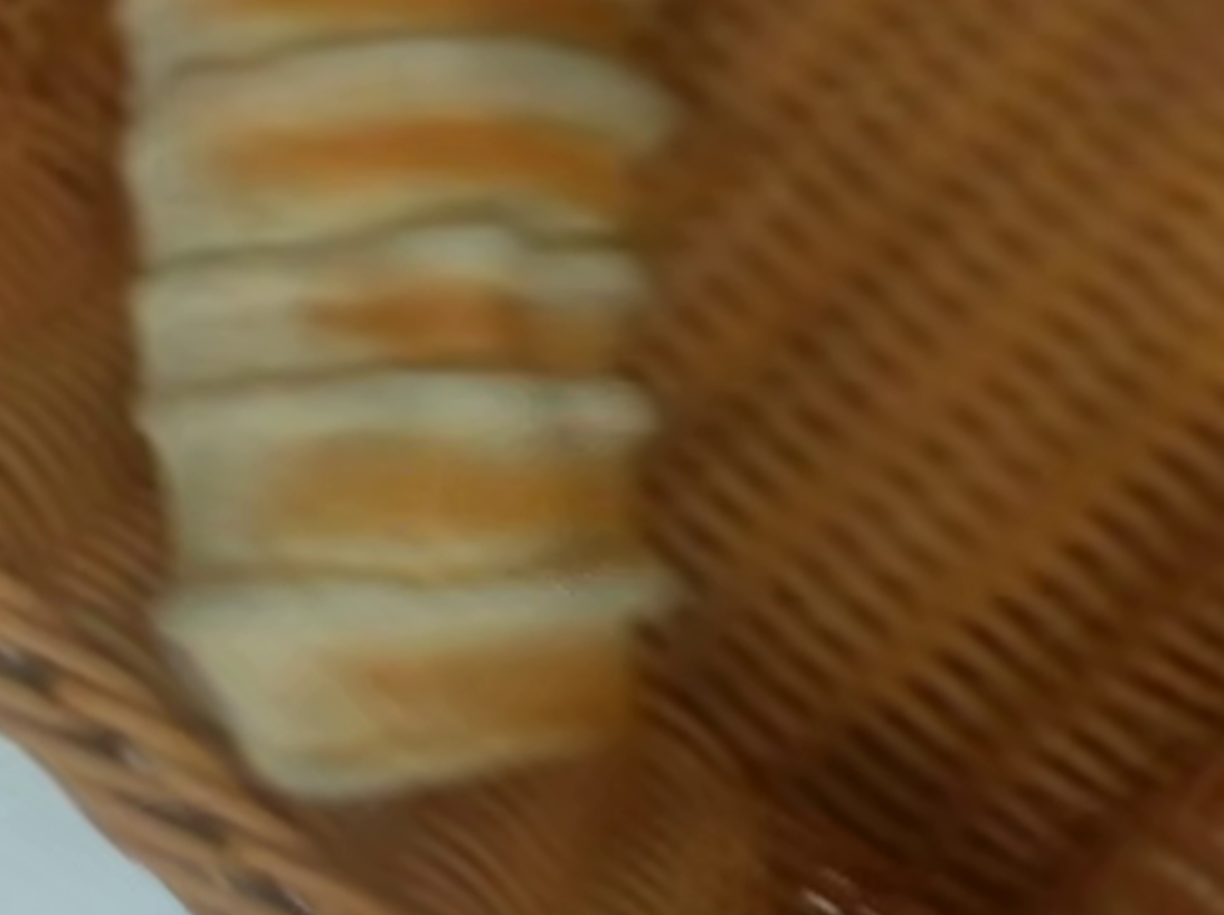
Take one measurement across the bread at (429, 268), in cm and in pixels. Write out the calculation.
Physical size ≈ 5.9 cm
Edges: (145, 268), (642, 268)
Size in the image = 642 − 145 = 497 px
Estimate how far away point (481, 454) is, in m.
0.220
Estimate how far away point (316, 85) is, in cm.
21.4
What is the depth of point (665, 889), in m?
0.260
